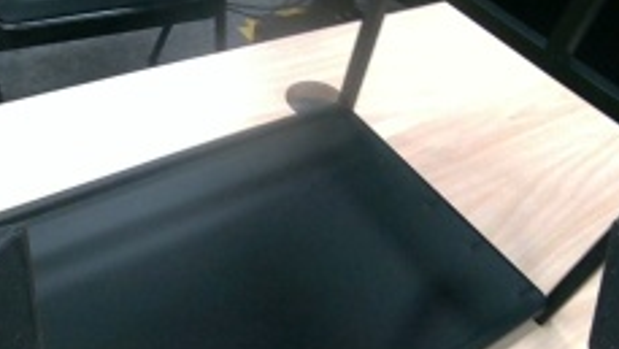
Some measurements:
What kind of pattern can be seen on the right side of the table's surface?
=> Faint wood grain
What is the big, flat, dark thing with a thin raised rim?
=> It looks like an empty black tray or shelf.
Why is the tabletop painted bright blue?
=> The tabletop isn't blue; it has a pale wood finish.
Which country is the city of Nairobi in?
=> Nairobi is in Kenya.
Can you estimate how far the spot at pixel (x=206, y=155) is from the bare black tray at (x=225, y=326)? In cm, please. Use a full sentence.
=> The distance of the bare black tray at (x=225, y=326) from the spot at pixel (x=206, y=155) is about 12.5 cm.
